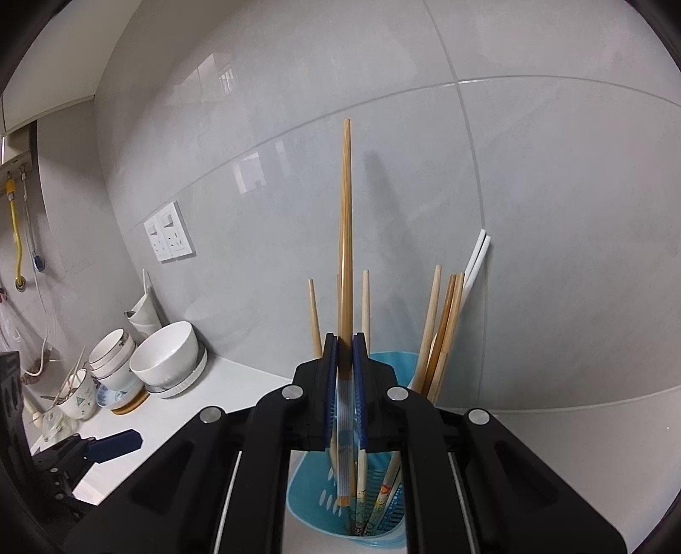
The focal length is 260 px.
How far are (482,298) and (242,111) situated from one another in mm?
287

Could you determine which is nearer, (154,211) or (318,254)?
(318,254)

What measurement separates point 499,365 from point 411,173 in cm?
20.4

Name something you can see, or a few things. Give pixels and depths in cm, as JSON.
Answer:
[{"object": "holder", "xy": [307, 494], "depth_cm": 13.8}]

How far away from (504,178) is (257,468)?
0.20 metres

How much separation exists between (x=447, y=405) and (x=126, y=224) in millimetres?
760

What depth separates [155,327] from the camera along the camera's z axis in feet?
1.81

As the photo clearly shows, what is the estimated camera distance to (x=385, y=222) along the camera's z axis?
0.21 metres

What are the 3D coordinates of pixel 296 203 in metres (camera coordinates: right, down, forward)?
(-0.047, -0.070, 0.238)

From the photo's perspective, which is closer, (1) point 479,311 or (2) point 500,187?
(2) point 500,187

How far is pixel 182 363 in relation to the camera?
421 mm

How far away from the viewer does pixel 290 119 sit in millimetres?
197

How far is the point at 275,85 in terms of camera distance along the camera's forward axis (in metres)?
0.18

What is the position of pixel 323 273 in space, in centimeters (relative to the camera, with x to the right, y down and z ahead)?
(-2.3, -0.4, 26.6)

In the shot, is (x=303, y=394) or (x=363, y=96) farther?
(x=363, y=96)

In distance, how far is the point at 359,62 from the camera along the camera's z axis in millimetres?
149

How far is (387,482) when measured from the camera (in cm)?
15.1

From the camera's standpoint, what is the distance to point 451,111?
14.4cm
